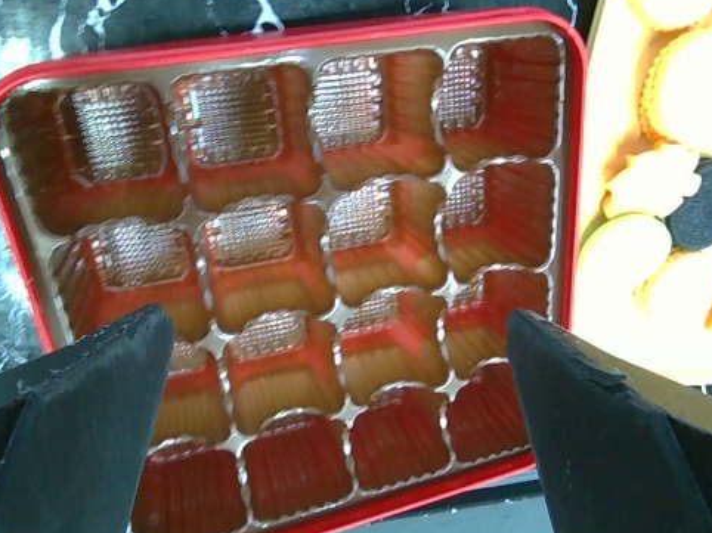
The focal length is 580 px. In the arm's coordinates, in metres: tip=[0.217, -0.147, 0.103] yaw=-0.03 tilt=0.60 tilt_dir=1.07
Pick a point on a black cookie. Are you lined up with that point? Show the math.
Black cookie: pixel (706, 216)
Spot straight below the gripper: (276, 218)
Gap right in the picture ≈ 0.211 m
Gap up in the picture ≈ -0.010 m
Picture right, in the arm's axes = (cos(yaw), sin(yaw)) = (cos(-0.03), sin(-0.03)) = (1.000, -0.030)
Picture up, in the arm's axes = (-sin(yaw), cos(yaw)) = (0.030, 1.000)
Move = gap right · picture right + gap up · picture up = 0.211 · (1.000, -0.030) + (-0.010) · (0.030, 1.000) = (0.211, -0.016) m
Goal = tip + move = (0.217, -0.147) + (0.211, -0.016) = (0.428, -0.163) m
Distance to move = √(0.211² + (-0.016)²) = 0.212 m
Lined up (within 0.02 m)? 0.212 ≥ 0.02, so no
